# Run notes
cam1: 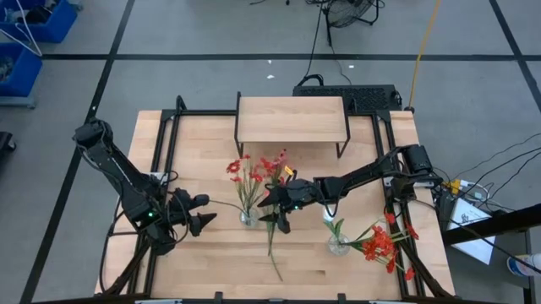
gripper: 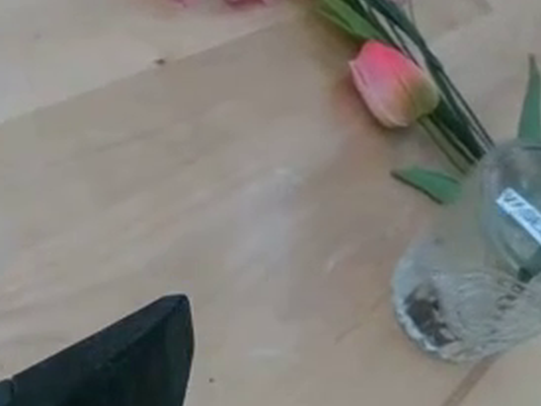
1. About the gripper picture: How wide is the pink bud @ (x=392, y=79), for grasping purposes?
I'd estimate 0.044 m.
